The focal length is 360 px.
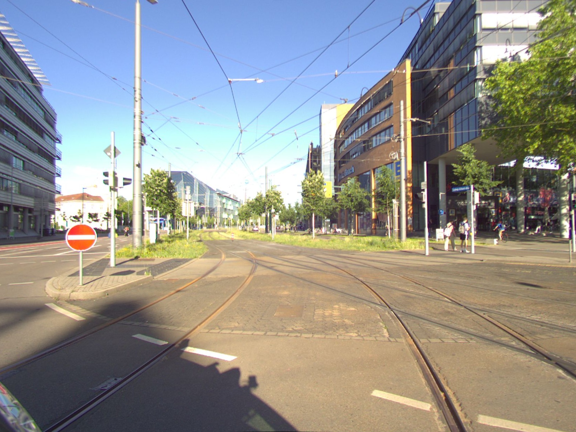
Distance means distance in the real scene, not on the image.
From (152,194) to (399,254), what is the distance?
66.2 feet

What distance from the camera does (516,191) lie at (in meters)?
46.1

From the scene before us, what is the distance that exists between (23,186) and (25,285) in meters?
52.3

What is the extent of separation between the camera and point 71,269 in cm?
1151

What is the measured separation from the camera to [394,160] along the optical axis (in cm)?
5037

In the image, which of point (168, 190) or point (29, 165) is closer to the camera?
point (168, 190)

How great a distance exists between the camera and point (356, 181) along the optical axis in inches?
1944

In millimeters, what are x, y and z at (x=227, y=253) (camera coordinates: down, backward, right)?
(1941, -18919, -3197)

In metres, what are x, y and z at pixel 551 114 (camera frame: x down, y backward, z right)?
(-6.54, -24.20, 17.52)

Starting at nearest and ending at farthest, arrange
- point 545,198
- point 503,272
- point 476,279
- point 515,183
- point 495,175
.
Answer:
point 476,279 → point 503,272 → point 495,175 → point 515,183 → point 545,198

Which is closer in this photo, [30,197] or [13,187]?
[13,187]

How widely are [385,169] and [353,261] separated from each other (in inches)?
1132

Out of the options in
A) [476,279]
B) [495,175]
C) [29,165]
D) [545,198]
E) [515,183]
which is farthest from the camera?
[545,198]

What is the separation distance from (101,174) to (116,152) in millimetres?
1040

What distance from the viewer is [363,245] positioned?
21.8 metres

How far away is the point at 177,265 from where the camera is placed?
42.7 ft

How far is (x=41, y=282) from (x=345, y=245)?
16617 millimetres

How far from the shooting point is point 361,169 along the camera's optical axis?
61982 mm

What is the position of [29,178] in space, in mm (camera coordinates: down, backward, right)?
(-5369, -52627, -38359)

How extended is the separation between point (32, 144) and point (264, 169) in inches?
1412

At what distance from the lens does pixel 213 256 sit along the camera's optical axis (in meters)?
17.5

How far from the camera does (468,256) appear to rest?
14554mm

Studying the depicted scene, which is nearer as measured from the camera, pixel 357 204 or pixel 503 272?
pixel 503 272
